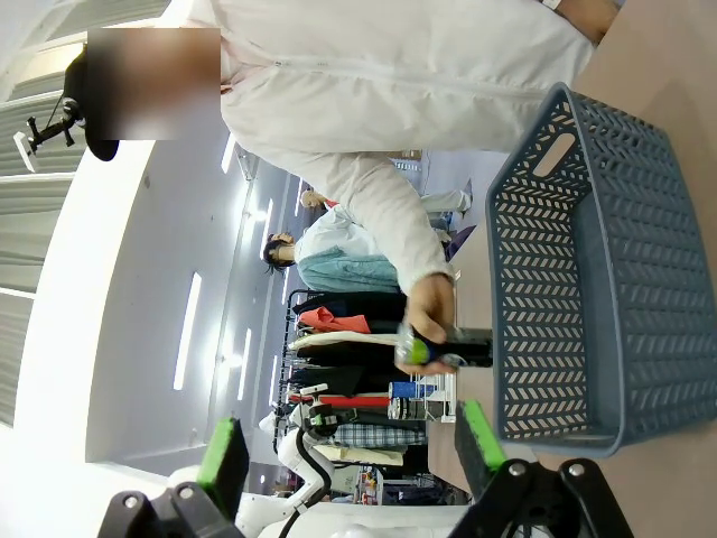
Checking: how far is the spot at [514, 470] from my camera right now? Tell me briefly.
9.5 cm from the camera.
Checking: how far is the spot at [373, 95] from my camera right now? Tell me briefly.
56.1 cm from the camera.
Checking: how far is the spot at [489, 80] from my camera right now? Tell me briefly.
53.3 cm from the camera.
Checking: how far is the spot at [501, 493] from my camera right now? Tell me briefly.
8.8 cm from the camera.
Checking: how far is the spot at [346, 161] from my camera right now? Tell me briefly.
66.9 cm from the camera.
Checking: how far is the spot at [496, 30] from my camera right now? Tell me briefly.
48.7 cm from the camera.
